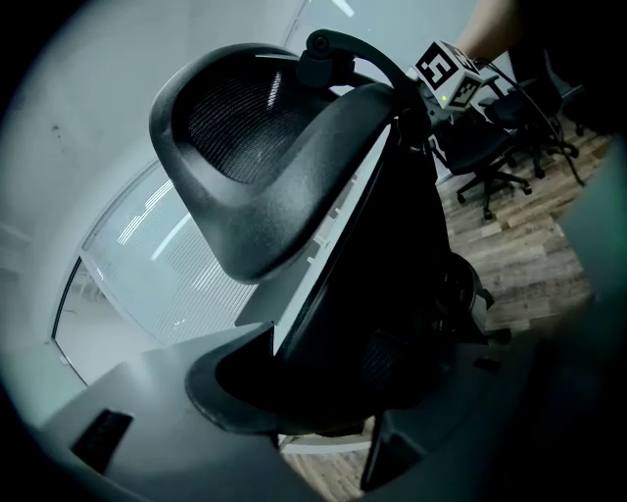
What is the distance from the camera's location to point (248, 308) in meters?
0.859

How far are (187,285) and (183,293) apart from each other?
0.056 meters

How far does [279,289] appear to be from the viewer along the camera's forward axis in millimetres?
975

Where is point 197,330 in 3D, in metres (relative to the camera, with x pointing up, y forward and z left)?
(-0.496, 0.710, 0.717)

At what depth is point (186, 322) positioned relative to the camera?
695 millimetres

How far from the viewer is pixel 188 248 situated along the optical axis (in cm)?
81.5

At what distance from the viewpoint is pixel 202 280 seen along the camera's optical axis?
80.6 centimetres

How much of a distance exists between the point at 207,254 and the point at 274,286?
1.666 feet

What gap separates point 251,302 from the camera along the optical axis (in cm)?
87.6

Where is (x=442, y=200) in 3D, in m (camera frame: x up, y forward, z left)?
(0.564, 1.299, -1.443)

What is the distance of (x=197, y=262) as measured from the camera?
82.1 cm

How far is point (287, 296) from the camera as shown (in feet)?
3.227

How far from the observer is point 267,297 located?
928 millimetres

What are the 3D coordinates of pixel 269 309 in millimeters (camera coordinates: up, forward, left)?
(-384, 910, 284)
